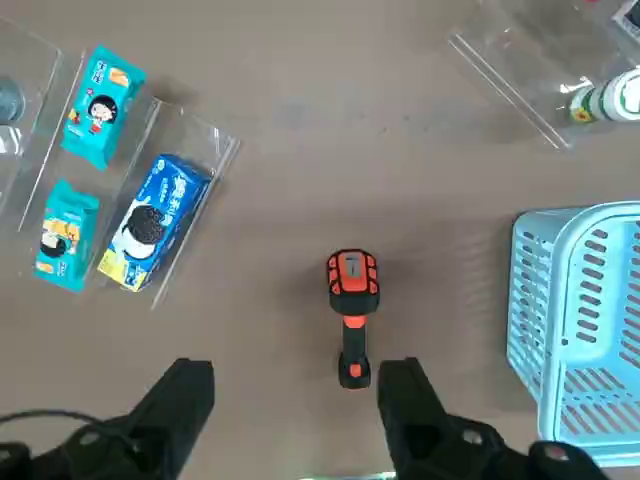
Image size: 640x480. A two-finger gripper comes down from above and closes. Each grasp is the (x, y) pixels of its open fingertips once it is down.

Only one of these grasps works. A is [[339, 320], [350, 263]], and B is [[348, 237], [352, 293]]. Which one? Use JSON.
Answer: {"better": "A", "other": "finger_hits_object"}

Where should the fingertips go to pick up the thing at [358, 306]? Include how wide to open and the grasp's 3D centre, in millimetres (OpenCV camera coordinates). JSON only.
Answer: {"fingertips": [[322, 285], [386, 284]], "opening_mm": 87, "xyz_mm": [42, 56, 532]}

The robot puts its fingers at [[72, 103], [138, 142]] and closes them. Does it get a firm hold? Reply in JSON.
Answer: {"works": true}

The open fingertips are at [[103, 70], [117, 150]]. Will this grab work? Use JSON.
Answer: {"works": false, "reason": "too_narrow"}

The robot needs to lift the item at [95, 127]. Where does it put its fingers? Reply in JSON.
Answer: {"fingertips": [[75, 88], [143, 132]]}

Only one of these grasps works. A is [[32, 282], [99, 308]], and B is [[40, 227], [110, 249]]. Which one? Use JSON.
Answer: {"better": "B", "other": "misses"}

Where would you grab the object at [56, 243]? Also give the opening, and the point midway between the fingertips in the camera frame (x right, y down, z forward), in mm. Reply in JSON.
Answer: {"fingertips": [[40, 225], [107, 259]], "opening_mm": 89, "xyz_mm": [-310, -2, 479]}

